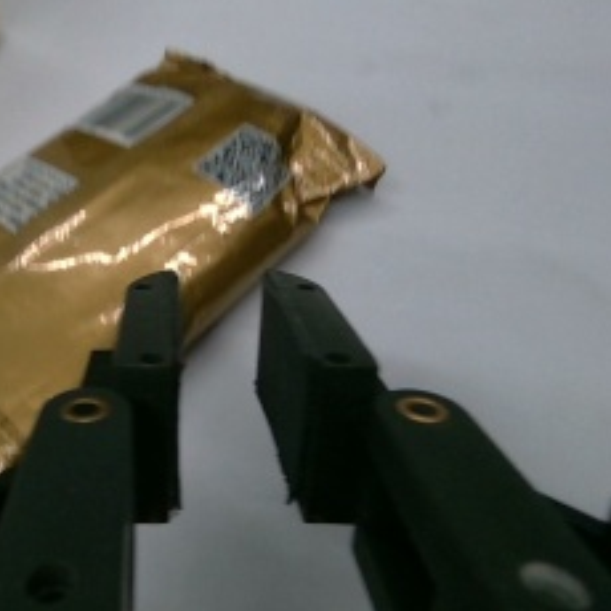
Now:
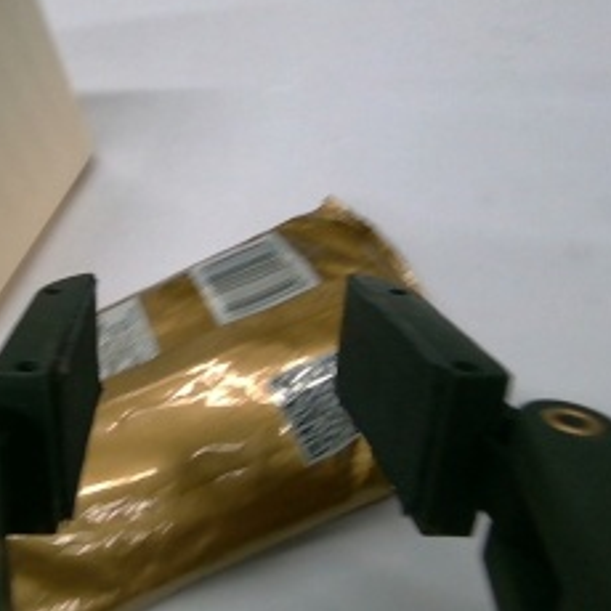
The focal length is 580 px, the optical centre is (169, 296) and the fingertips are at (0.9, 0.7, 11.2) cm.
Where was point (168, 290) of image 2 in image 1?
[63, 142]
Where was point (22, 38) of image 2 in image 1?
out of view
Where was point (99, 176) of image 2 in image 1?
[5, 50]
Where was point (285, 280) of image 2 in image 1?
[163, 105]
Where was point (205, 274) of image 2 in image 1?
[92, 122]
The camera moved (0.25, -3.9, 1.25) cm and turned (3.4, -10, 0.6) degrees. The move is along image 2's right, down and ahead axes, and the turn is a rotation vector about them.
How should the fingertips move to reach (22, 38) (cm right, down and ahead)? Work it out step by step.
Match in image 1: out of view, so can't triangulate
Estimated depth ≈ 20.2 cm
Right of the camera = (x - centre x) * depth / focal length = (22 - 169) * 20.2 / 580 = -5.1 cm
Down from the camera = (y - centre y) * depth / focal length = (38 - 296) * 20.2 / 580 = -9.0 cm
Offset = (right, down, depth) - fingertips = (-5.1, -9.0, 20.2) - (0.9, 0.7, 11.2) = (-6.0, -9.7, 9.0) cm
Would the fingertips close on that exact spot? no
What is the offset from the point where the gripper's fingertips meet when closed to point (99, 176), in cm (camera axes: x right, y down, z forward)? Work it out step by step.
Match in image 1: (5, 50)
Lens distortion: small
Without the rotation = (5, 50) rotated by (-3.4, 10, -0.6) degrees = (110, 98)
Shift in y = 98 - 176 = -78 px
Pixels from centre = 98 - 296 = -198 px
Depth = (focal length * move down - pixels from centre * move ahead) / shift = (580 * (-3.9) - (-198) * 1.25) / (-78) = (-2262 - (-247.5)) / (-78) = -2014.5 / (-78) = 25.8 cm
Right of the camera = (x - centre x) * depth / focal length = (99 - 169) * 25.8 / 580 = -3.1 cm
Down from the camera = (y - centre y) * depth / focal length = (176 - 296) * 25.8 / 580 = -5.3 cm
Offset = (right, down, depth) - fingertips = (-3.1, -5.3, 25.8) - (0.9, 0.7, 11.2) = (-4.0, -6.0, 14.6) cm
Would the fingertips close on that exact spot? no
